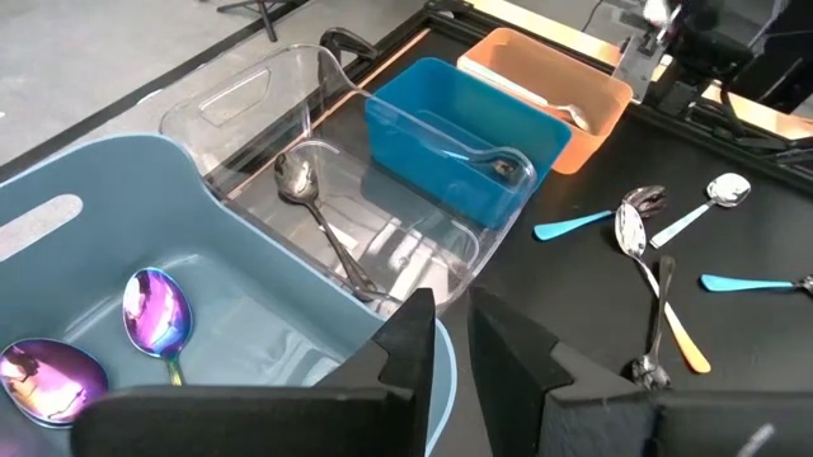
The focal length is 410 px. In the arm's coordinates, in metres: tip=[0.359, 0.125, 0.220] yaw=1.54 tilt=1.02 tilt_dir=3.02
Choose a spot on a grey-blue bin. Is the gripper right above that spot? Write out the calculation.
Grey-blue bin: pixel (80, 220)
Going straight down, the gripper lands at: (377, 455)
Gap right in the image: about -0.209 m
Gap up in the image: about 0.118 m
Image right, in the arm's axes = (cos(yaw), sin(yaw)) = (cos(1.54), sin(1.54)) = (0.031, 1.000)
Image up, in the arm's axes = (-sin(yaw), cos(yaw)) = (-1.000, 0.031)
Move = gap right * image right + gap up * image up = -0.209 * (0.031, 1.000) + 0.118 * (-1.000, 0.031) = (-0.124, -0.205) m
Target = tip + move = (0.359, 0.125) + (-0.124, -0.205) = (0.235, -0.080) m
Length of the move = sqrt((-0.124)^2 + (-0.205)^2) = 0.240 m
Lined up (within 0.02 m)? 0.240 >= 0.02, so no
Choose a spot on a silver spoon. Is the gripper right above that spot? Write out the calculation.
Silver spoon: pixel (305, 191)
Going straight down, the gripper lands at: (377, 455)
Gap right in the image: about -0.083 m
Gap up in the image: about 0.224 m
Image right, in the arm's axes = (cos(yaw), sin(yaw)) = (cos(1.54), sin(1.54)) = (0.031, 1.000)
Image up, in the arm's axes = (-sin(yaw), cos(yaw)) = (-1.000, 0.031)
Move = gap right * image right + gap up * image up = -0.083 * (0.031, 1.000) + 0.224 * (-1.000, 0.031) = (-0.227, -0.076) m
Target = tip + move = (0.359, 0.125) + (-0.227, -0.076) = (0.132, 0.049) m
Length of the move = sqrt((-0.227)^2 + (-0.076)^2) = 0.239 m
Lined up (within 0.02 m)? 0.239 >= 0.02, so no
